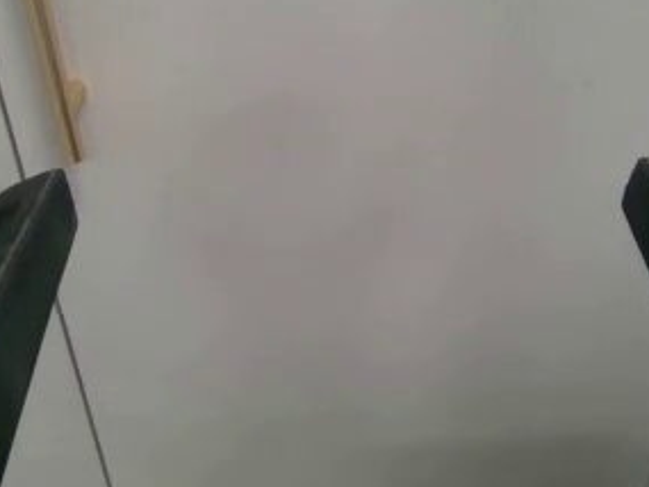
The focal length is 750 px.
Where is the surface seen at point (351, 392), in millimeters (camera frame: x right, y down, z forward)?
(17, 95, 477)

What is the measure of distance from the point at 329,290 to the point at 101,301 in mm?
132

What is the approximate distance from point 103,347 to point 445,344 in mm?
208

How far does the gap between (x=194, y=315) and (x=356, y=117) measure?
0.16 m

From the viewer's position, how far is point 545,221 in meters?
0.40

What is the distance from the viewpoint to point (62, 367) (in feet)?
1.50

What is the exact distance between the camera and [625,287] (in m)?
0.43

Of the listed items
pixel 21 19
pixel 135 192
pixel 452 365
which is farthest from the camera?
pixel 452 365

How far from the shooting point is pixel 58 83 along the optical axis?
32.1 centimetres

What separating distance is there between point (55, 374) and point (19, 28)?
228 mm

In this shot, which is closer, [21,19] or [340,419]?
[21,19]

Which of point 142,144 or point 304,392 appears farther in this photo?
point 304,392

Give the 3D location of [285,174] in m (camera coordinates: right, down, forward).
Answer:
(-0.020, -0.036, 0.375)

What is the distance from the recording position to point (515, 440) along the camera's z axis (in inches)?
20.18

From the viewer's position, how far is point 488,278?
1.389 feet

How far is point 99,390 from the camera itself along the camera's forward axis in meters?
0.47

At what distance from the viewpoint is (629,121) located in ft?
1.20

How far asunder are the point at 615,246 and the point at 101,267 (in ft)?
0.94

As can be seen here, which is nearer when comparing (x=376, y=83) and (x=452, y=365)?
(x=376, y=83)

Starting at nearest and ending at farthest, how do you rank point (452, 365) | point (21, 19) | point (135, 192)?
1. point (21, 19)
2. point (135, 192)
3. point (452, 365)

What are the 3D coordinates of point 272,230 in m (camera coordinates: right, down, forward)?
(-0.029, -0.007, 0.396)

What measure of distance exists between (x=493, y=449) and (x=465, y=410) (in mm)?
48

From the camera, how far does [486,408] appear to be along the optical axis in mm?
492
